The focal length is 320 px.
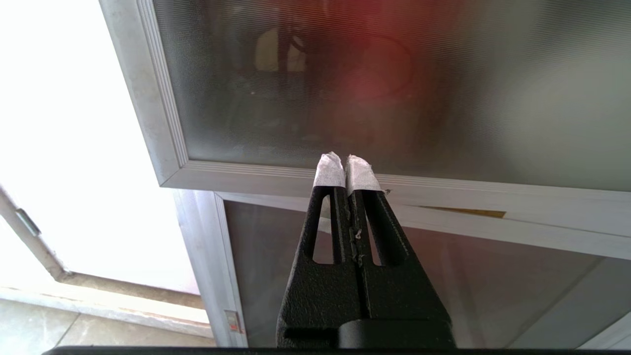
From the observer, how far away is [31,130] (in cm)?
65.3

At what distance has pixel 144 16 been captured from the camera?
0.829 ft

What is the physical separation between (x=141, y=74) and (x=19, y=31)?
43.2 cm

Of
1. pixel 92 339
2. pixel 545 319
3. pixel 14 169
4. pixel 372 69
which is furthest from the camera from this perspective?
pixel 92 339

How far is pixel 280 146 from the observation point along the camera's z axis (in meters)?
0.31

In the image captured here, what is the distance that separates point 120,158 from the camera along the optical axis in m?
0.66

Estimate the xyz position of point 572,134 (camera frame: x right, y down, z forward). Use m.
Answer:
(0.211, -0.035, 0.260)

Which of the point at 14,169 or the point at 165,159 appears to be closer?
the point at 165,159

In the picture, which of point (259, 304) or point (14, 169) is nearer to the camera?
point (259, 304)

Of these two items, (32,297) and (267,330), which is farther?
(32,297)

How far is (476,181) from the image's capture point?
0.963 ft

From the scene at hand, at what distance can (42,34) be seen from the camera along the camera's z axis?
51.5 cm

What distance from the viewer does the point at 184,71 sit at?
28.4cm

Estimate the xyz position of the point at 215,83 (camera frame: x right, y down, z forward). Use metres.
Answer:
(-0.091, -0.085, 0.286)

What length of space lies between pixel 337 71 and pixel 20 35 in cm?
58.6

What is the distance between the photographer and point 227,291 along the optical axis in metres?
0.51

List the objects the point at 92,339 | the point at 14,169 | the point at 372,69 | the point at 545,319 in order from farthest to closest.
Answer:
1. the point at 92,339
2. the point at 14,169
3. the point at 545,319
4. the point at 372,69

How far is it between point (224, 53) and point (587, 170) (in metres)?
0.34

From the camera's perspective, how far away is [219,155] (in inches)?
13.38

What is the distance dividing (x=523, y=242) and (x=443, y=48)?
23.8cm

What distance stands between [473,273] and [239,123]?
32.9cm

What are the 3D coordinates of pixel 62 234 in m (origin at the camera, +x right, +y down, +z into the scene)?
(-0.710, 0.162, 0.884)

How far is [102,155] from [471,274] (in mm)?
715
